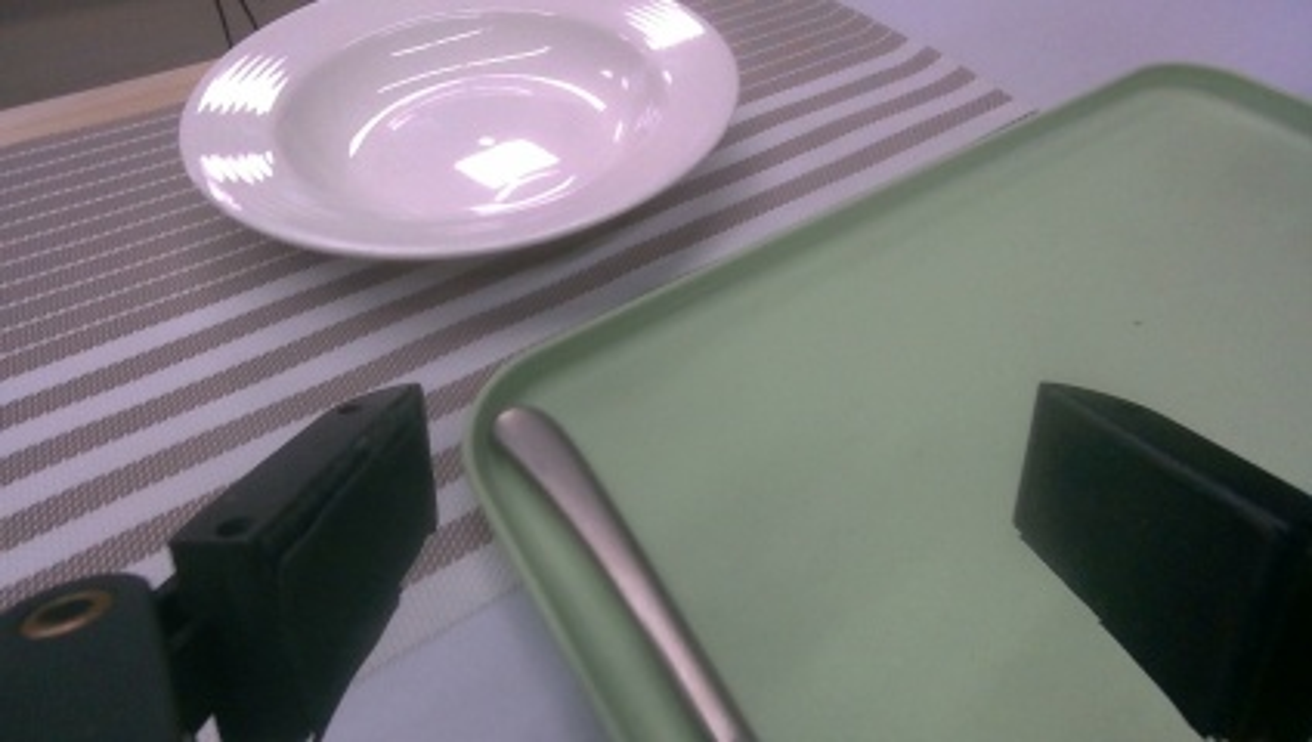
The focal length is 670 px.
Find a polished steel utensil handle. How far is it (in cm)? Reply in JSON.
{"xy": [530, 437], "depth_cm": 19.5}
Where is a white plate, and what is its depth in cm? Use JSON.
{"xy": [413, 128], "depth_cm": 28.8}
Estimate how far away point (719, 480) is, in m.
0.188
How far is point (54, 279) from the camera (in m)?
0.241
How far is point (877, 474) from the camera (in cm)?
19.0
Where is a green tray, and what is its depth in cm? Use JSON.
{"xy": [793, 400], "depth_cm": 20.5}
